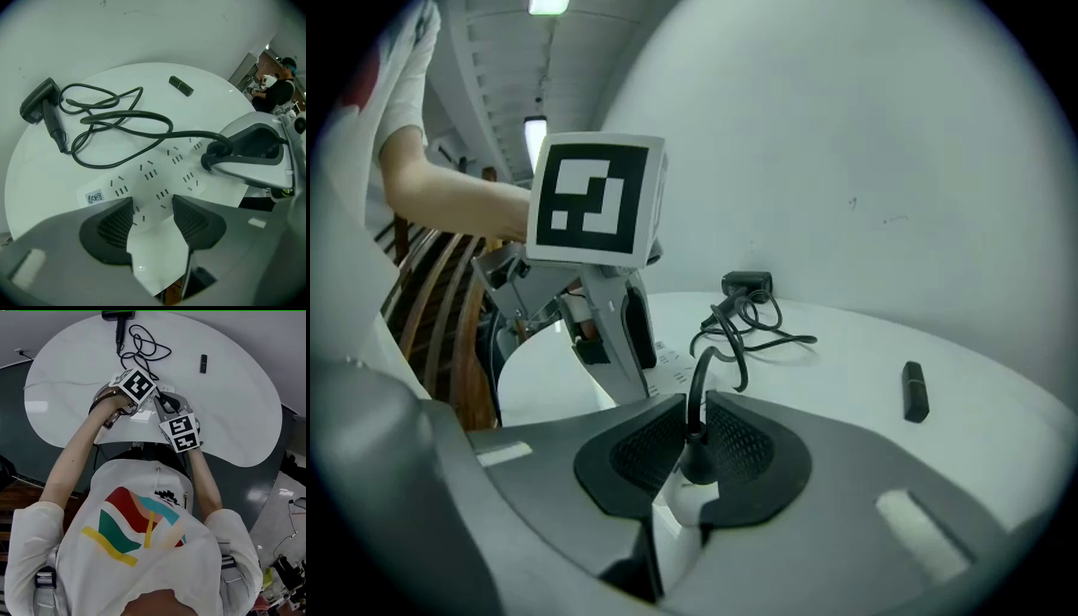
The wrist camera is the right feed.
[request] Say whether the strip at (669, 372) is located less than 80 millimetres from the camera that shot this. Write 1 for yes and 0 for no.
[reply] 0
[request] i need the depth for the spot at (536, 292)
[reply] 10 centimetres
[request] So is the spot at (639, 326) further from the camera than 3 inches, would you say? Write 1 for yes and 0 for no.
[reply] 1
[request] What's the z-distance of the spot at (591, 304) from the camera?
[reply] 11 centimetres
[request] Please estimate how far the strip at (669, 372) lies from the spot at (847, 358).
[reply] 22 centimetres
